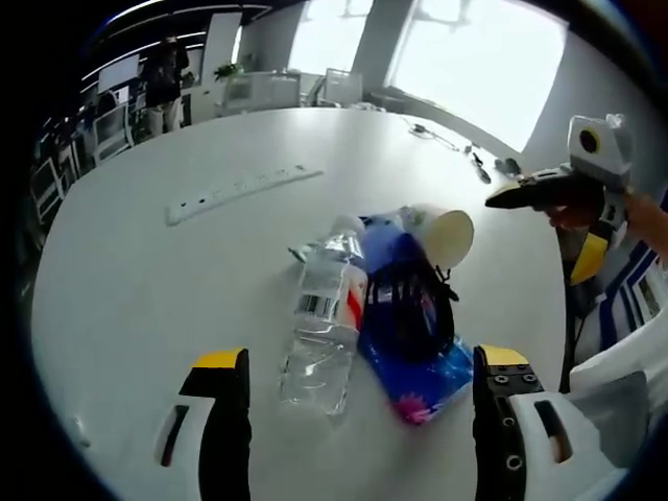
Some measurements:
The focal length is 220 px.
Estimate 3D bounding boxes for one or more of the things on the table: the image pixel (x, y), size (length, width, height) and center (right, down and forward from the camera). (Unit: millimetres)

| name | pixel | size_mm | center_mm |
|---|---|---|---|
| clear plastic bottle | [331, 294] | [160, 48, 69] | [-7, 48, 176] |

